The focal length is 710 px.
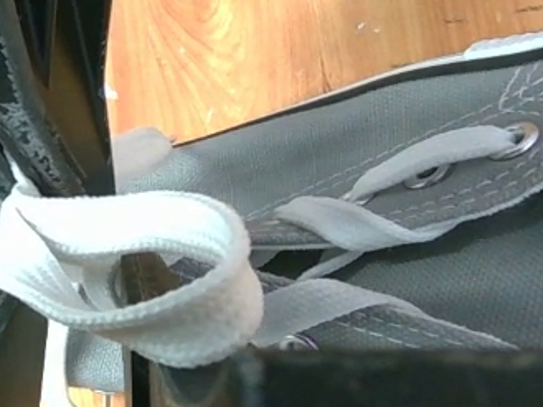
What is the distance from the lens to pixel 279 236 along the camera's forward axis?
14.9 cm

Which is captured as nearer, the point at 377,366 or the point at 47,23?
the point at 377,366

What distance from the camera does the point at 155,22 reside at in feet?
0.773

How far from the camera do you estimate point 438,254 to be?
0.143m

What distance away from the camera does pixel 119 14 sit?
24.3 centimetres

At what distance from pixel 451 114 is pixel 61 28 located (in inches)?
3.27

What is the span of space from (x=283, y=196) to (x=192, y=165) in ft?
0.093

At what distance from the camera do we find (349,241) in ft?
0.471

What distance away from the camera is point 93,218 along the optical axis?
3.84 inches

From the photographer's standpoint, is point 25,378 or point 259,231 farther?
point 259,231

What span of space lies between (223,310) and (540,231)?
7.2 cm

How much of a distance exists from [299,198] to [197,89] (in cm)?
8.4

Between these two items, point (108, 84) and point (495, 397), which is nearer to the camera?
point (495, 397)

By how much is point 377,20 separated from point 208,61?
0.177 ft

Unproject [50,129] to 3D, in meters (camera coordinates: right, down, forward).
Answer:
(-0.035, -0.012, 0.107)

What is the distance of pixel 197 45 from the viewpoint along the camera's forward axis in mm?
227

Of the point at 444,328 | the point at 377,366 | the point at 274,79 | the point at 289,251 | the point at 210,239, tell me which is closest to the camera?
the point at 377,366

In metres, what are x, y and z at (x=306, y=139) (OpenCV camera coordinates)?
(0.007, -0.016, 0.174)

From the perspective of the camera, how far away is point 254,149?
18.0 cm

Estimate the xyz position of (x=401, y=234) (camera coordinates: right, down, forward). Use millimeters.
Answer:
(23, 6, 140)

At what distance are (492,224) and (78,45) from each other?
8.2 centimetres

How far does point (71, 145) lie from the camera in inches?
4.53

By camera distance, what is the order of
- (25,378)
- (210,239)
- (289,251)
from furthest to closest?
(289,251), (25,378), (210,239)
